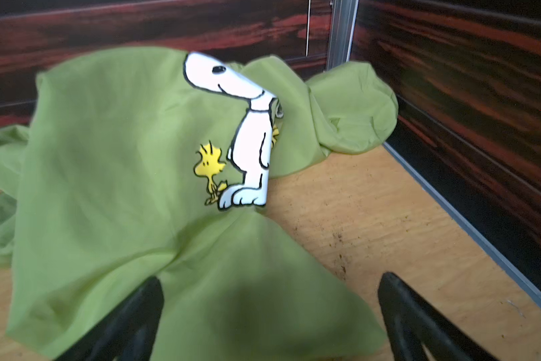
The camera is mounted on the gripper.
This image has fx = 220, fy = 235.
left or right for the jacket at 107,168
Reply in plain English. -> I'm going with left.
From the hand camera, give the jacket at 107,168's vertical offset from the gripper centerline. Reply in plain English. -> Just 7 millimeters up.
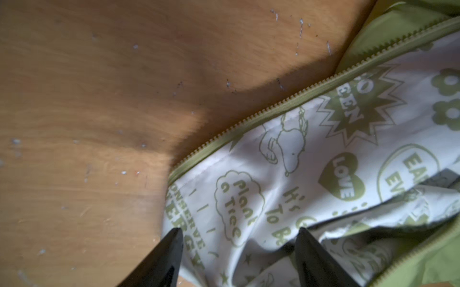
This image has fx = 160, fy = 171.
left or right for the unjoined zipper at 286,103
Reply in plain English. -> I'm going with right.
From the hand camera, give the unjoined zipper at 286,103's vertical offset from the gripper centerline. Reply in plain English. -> Just 59 millimeters up.
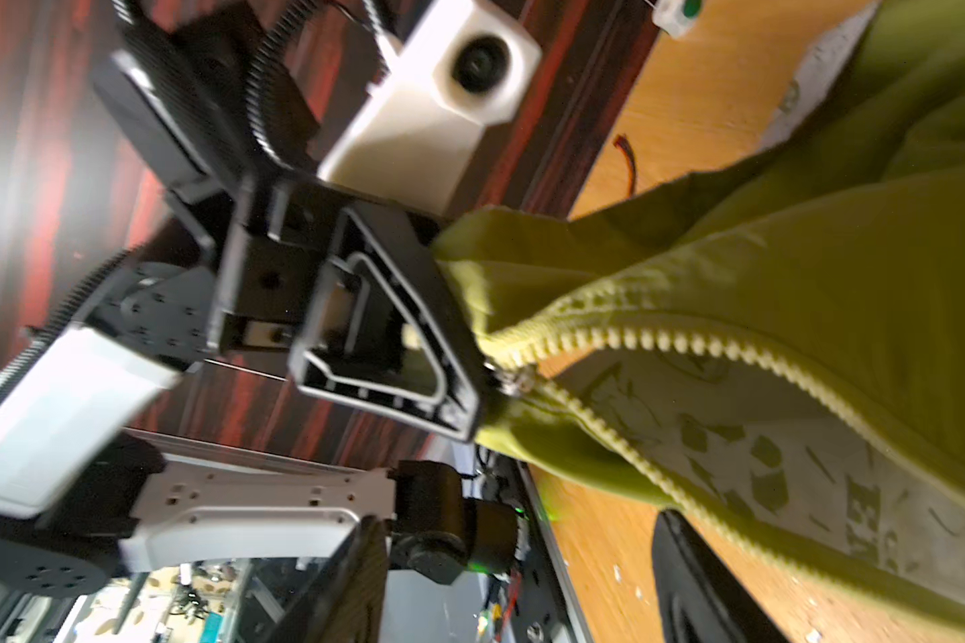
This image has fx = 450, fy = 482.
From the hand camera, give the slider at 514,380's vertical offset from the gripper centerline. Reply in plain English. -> Just 15 millimeters up.
